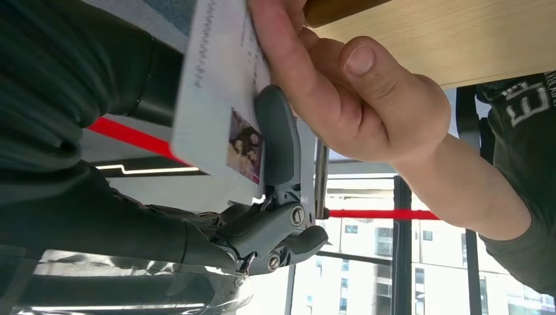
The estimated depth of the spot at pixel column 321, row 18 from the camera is 20.1 centimetres.
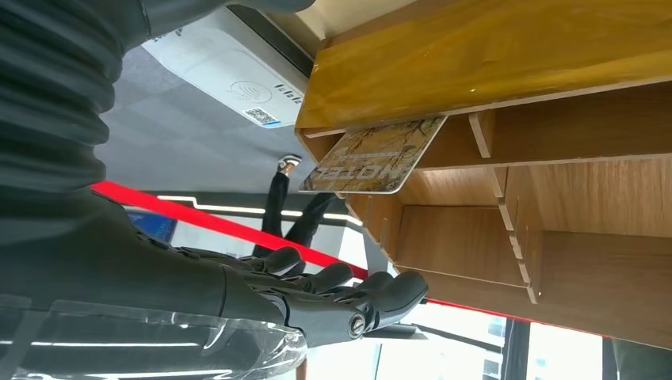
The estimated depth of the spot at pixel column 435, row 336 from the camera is 352.6 centimetres.
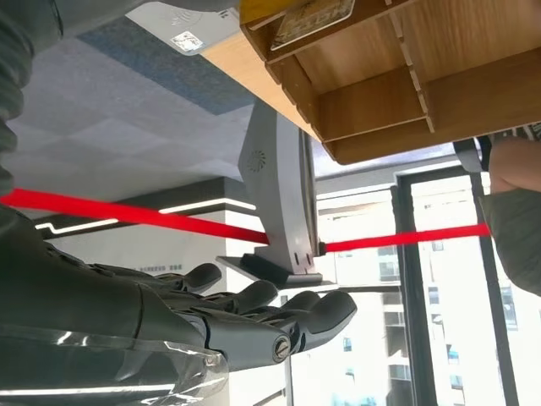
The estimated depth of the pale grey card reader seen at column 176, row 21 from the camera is 31.5 centimetres.
